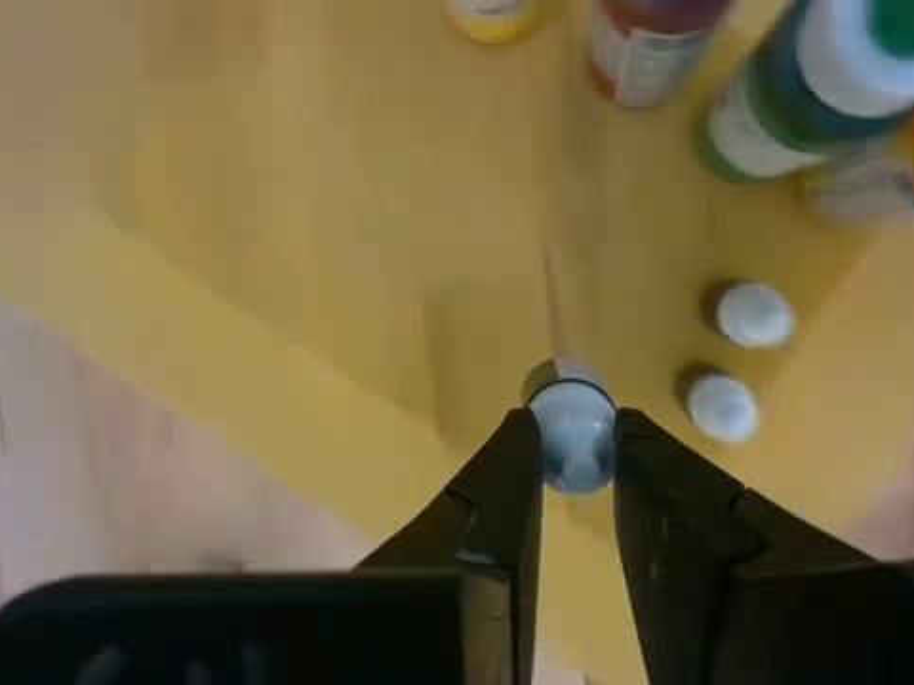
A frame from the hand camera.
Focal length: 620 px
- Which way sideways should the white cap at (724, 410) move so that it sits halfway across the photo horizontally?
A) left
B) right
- A
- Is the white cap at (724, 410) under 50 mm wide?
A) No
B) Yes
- B
